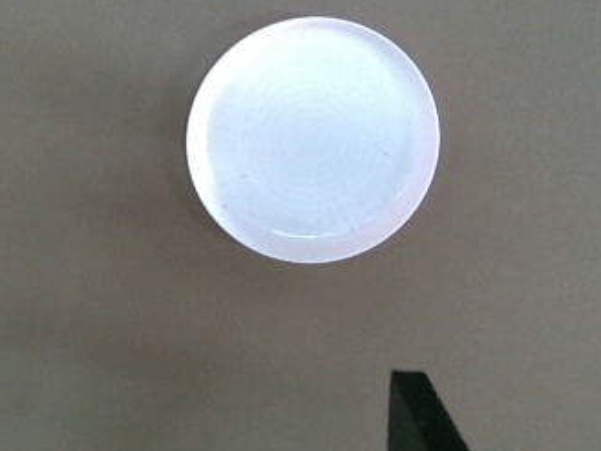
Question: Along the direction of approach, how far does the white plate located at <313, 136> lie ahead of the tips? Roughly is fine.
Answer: Estimated 37 cm.

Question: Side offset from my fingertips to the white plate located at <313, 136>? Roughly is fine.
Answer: Looks like 7 cm right.

